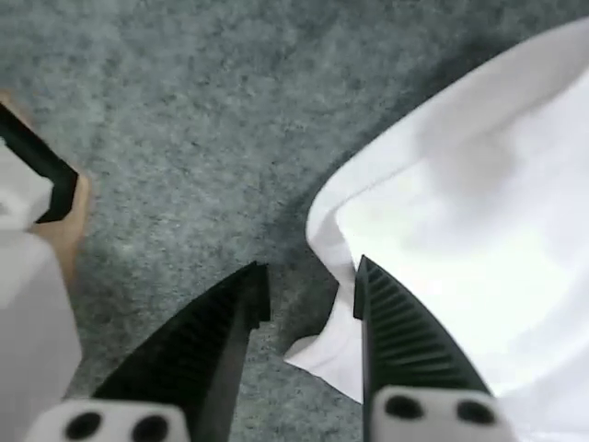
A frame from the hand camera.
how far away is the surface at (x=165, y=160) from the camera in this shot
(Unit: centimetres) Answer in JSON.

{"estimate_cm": 11.7}

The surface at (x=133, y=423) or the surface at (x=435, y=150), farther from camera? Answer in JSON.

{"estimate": "surface at (x=435, y=150)"}

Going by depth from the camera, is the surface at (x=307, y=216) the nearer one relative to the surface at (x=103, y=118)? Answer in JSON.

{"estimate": false}

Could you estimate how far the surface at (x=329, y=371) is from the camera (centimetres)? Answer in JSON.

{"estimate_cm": 15.4}

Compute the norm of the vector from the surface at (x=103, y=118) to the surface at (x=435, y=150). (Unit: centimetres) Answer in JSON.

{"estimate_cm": 9.2}

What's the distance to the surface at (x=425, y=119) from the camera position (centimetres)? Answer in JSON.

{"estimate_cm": 11.7}

